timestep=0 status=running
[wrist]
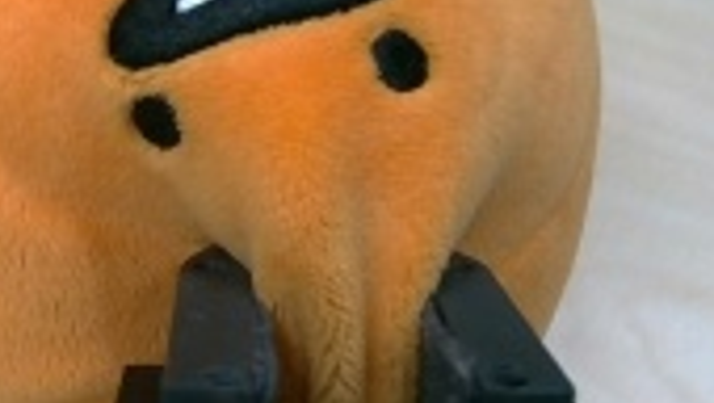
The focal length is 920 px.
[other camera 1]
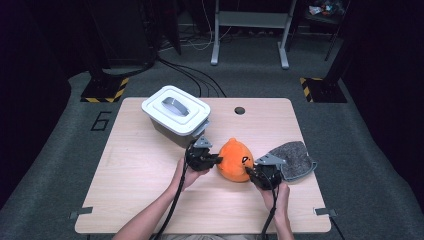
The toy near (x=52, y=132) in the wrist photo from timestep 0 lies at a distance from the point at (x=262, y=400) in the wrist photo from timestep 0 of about three centimetres.
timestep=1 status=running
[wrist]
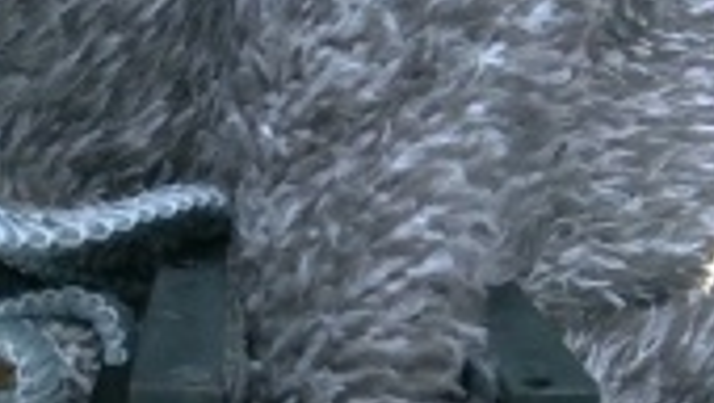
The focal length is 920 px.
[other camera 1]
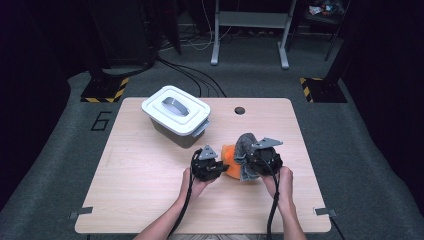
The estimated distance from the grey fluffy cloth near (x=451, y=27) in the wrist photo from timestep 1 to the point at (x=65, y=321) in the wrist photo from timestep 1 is five centimetres.
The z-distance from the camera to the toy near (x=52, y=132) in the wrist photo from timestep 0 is eight centimetres.
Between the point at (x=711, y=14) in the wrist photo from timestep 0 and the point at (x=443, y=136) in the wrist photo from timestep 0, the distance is eighteen centimetres.
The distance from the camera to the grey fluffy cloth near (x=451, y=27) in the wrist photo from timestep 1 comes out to eight centimetres.
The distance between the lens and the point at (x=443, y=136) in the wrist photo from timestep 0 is eight centimetres.
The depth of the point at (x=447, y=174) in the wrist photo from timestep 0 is eight centimetres.
